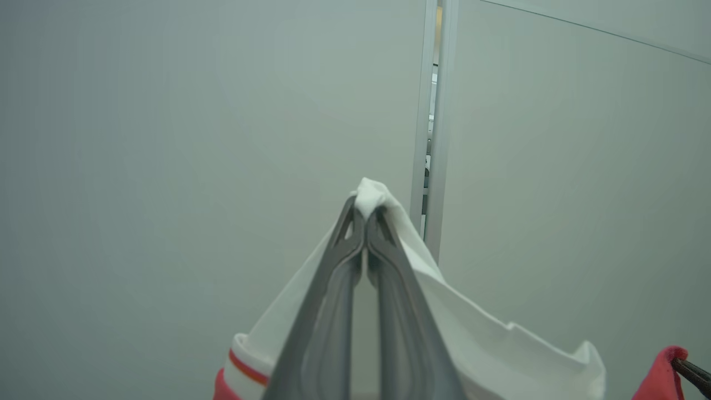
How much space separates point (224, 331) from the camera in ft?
1.772

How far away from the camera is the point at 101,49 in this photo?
492 mm

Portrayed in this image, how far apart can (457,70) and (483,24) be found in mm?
137

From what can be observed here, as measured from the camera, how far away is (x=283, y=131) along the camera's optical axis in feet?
1.850

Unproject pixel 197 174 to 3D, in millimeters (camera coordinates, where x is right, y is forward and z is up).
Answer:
(-315, 536, 32)

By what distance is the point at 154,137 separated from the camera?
0.519 m

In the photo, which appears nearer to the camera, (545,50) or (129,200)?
(129,200)

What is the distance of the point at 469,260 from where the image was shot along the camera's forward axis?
645mm

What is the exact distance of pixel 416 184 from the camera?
2.036 feet

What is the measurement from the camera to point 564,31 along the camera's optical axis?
673 mm

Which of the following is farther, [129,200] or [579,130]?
[579,130]

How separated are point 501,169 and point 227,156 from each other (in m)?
0.622

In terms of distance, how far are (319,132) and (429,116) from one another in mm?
253

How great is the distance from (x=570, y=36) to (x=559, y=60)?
0.079 meters

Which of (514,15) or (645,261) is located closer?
(514,15)

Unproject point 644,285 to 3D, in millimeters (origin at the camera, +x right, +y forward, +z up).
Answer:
(841, 739, -278)

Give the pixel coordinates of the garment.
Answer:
(478, 339)

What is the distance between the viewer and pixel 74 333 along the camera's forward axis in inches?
18.88
